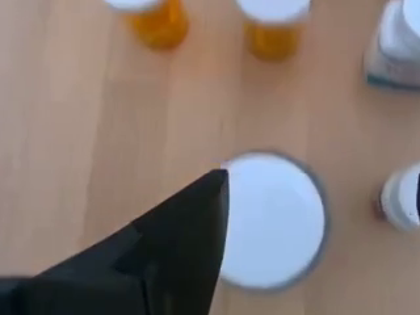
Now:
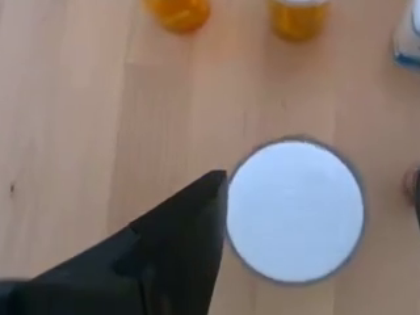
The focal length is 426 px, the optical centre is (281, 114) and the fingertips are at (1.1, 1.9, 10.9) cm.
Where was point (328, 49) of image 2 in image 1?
[301, 67]
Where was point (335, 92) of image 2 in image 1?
[307, 109]
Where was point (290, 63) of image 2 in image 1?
[265, 81]
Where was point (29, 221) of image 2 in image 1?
[3, 230]
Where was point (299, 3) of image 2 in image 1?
[273, 25]
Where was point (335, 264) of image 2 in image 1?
[297, 272]
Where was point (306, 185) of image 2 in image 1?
[273, 197]
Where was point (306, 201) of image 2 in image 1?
[271, 211]
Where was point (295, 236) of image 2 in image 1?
[260, 244]
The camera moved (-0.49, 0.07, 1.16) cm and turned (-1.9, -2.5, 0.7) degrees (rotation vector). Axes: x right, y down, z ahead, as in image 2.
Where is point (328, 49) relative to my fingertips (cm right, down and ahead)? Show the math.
Match in image 1: (301, 67)
Lens distortion: small
Corrected for the turn = (301, 67) rotated by (1.9, 2.5, -0.7) degrees = (319, 52)
Shift in x = 319 - 328 = -9 px, too small to triangulate
Depth by eye ≈ 28.5 cm
Right of the camera = (x - centre x) * depth / focal length = (328 - 281) * 28.5 / 426 = 3.1 cm
Down from the camera = (y - centre y) * depth / focal length = (49 - 114) * 28.5 / 426 = -4.3 cm
From the fingertips = (right, down, depth) - fingertips = (3.1, -4.3, 28.5) - (1.1, 1.9, 10.9) = (2.0, -6.2, 17.6) cm
Between the fingers? no
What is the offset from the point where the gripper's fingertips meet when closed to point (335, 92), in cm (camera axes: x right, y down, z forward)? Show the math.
Match in image 1: (307, 109)
Lens distortion: small
Corrected for the turn = (307, 109) rotated by (1.9, 2.5, -0.7) degrees = (326, 94)
Shift in x = 326 - 335 = -9 px, too small to triangulate
Depth by eye ≈ 27.8 cm
Right of the camera = (x - centre x) * depth / focal length = (335 - 281) * 27.8 / 426 = 3.5 cm
Down from the camera = (y - centre y) * depth / focal length = (92 - 114) * 27.8 / 426 = -1.4 cm
From the fingertips = (right, down, depth) - fingertips = (3.5, -1.4, 27.8) - (1.1, 1.9, 10.9) = (2.4, -3.3, 16.9) cm
Between the fingers? no
